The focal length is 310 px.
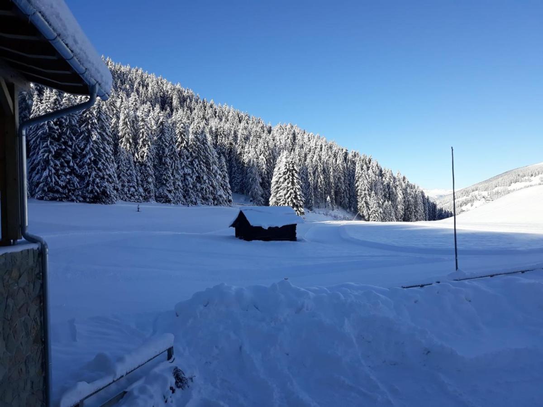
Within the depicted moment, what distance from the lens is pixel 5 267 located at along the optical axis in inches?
104

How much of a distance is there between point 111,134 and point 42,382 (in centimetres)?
4410

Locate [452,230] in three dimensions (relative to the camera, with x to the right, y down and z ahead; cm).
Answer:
(1968, 298, 3422)

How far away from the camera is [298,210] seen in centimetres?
4641

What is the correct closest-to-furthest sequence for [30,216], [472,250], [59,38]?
[59,38], [472,250], [30,216]

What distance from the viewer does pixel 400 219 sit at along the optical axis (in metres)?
76.9

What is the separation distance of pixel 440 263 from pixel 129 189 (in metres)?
38.1

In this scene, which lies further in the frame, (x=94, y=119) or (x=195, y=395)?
(x=94, y=119)

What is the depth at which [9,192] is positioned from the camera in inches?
119

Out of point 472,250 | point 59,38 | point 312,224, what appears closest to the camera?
point 59,38

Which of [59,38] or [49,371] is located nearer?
[59,38]

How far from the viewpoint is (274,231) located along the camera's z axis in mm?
29516

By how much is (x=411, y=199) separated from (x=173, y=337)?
83.5m

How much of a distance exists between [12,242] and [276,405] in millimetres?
3861

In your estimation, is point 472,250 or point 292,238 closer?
point 472,250

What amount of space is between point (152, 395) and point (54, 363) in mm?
1826

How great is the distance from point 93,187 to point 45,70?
3491cm

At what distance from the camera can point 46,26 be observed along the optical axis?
2244 millimetres

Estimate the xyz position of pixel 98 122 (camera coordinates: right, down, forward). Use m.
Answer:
(-19.29, -9.08, 35.12)

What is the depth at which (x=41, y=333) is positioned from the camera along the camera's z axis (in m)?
3.15

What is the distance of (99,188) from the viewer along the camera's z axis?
3409 centimetres

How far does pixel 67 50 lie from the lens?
8.20 ft

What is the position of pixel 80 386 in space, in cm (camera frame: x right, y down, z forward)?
(-208, 199, 341)
